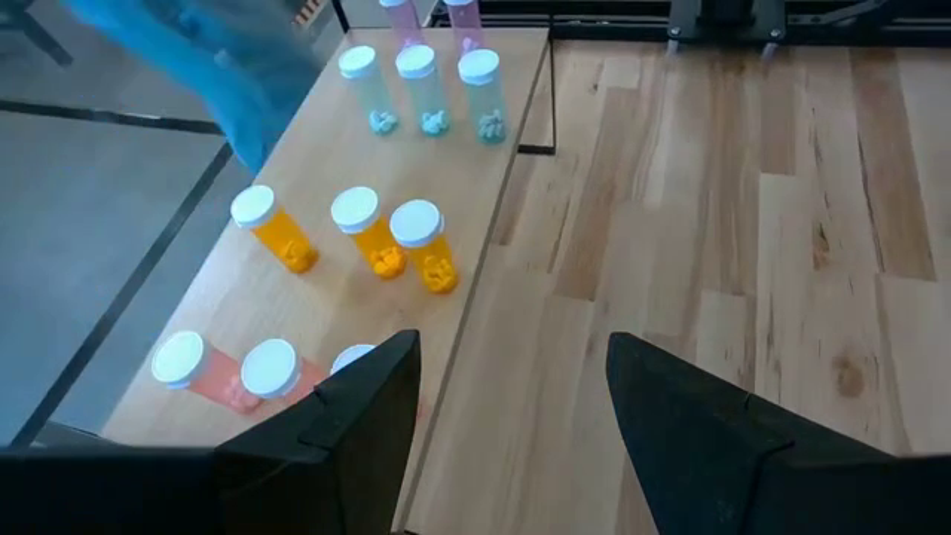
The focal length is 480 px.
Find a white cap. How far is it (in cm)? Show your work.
Pixel: (272, 364)
Edges: (270, 339), (270, 397)
Apparent span = 397 - 339 = 58 px
Real span ≈ 2.7 cm
Distance from the camera = focal length * real span / apparent span = 480 * 2.7 / 58 = 22.3 cm
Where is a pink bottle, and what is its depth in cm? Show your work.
Pixel: (193, 366)
Edges: (196, 392), (225, 354)
Apparent span = sqrt((225 - 196)^2 + (392 - 354)^2) = 48 px
Real span ≈ 2.2 cm
Distance from the camera = focal length * real span / apparent span = 480 * 2.2 / 48 = 22.0 cm
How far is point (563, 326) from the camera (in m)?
0.431
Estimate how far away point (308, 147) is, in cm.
38.6
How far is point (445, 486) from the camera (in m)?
0.377
